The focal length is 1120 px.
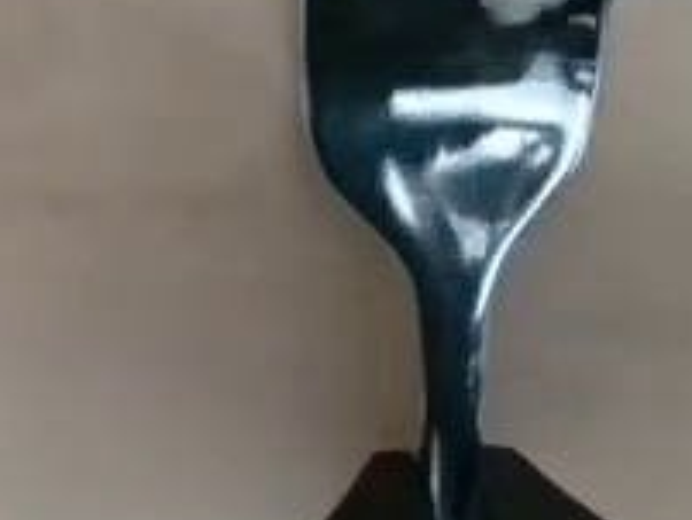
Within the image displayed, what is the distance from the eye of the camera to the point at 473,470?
0.099 meters

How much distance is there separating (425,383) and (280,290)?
0.016m

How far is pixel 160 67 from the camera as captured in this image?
0.090 m

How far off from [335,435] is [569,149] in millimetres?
35

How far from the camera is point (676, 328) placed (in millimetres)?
107

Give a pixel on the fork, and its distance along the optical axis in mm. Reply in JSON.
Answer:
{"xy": [476, 60], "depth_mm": 92}

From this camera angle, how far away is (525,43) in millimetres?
92

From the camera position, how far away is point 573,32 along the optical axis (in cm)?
9.2

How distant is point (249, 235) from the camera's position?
0.097 meters

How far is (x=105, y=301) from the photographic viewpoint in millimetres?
98

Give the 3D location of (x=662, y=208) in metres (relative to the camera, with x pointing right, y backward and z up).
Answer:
(0.029, -0.101, 0.005)

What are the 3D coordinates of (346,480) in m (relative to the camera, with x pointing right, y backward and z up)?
(0.000, -0.110, -0.022)

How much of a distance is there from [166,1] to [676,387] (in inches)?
2.41

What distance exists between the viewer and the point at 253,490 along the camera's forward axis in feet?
0.358
